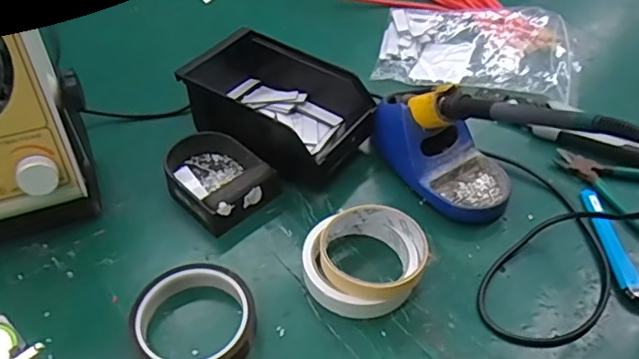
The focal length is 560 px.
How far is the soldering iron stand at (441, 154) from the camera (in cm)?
51.8
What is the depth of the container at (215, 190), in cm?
52.6
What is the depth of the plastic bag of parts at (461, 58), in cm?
66.8
